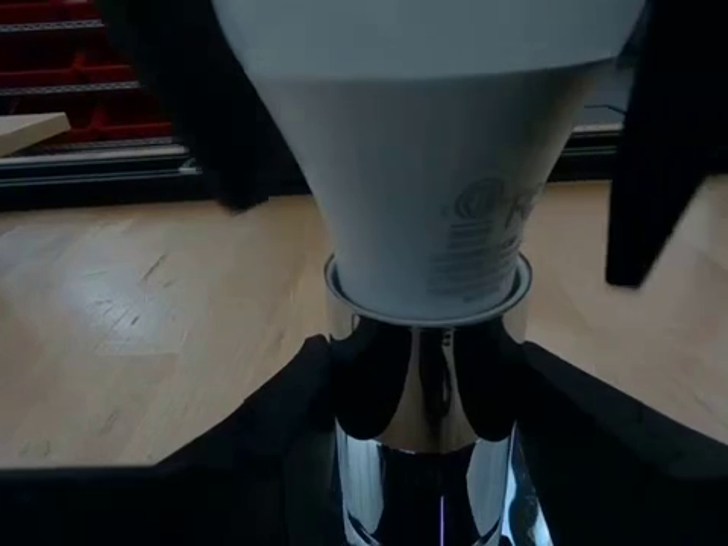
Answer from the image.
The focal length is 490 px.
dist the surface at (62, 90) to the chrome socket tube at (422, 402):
300.7 centimetres
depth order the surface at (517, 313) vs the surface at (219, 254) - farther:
the surface at (219, 254)
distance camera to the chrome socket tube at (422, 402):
8.3 centimetres
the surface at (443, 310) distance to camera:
7.8 centimetres
